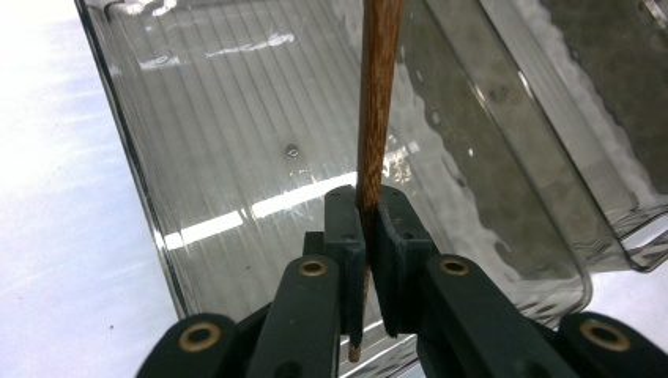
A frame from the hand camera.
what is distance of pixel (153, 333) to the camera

about 16.4 centimeters

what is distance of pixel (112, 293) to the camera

about 16.5 centimeters

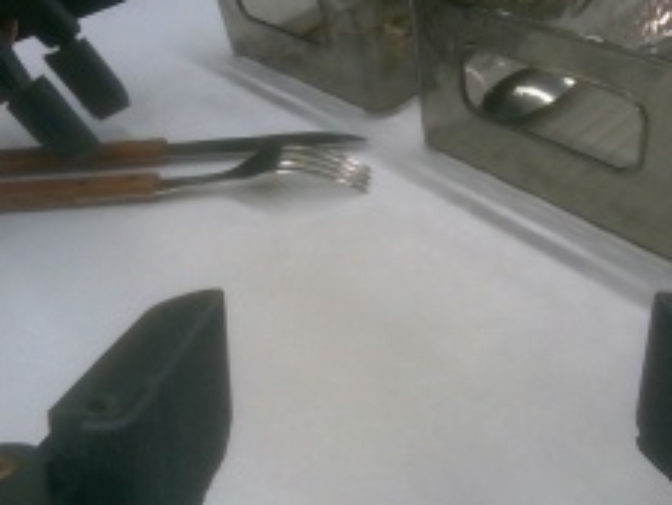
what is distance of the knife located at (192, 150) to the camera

about 34.4 centimeters

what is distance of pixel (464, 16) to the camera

about 25.1 centimeters

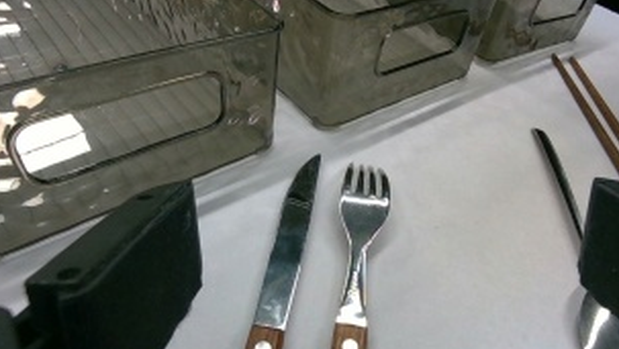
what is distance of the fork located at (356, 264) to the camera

about 20.1 centimeters

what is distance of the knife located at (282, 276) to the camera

about 19.6 centimeters

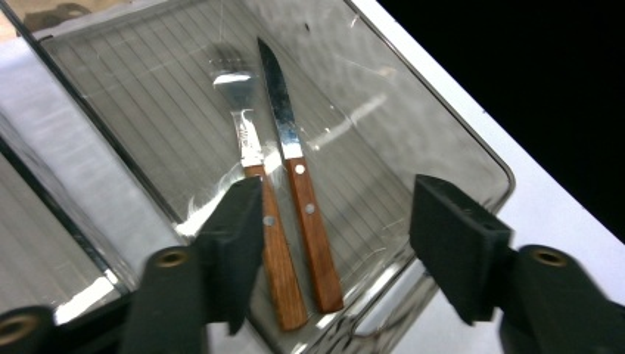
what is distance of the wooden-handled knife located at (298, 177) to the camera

about 21.5 centimeters

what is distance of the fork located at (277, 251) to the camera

about 19.6 centimeters

